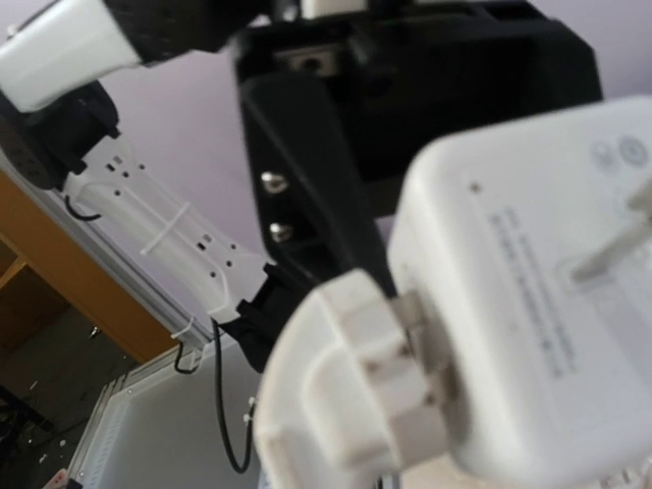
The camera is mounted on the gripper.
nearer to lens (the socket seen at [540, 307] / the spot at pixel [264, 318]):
The socket seen at [540, 307].
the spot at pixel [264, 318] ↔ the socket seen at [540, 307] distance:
41.0 cm.
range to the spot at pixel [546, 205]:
7.6 cm.
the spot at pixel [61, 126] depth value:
39.7 cm.
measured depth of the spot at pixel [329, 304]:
8.2 cm.
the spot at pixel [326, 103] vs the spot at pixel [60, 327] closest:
The spot at pixel [326, 103].
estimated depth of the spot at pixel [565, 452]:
6.3 cm.
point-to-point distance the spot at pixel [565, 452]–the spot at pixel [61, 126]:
43.4 cm.
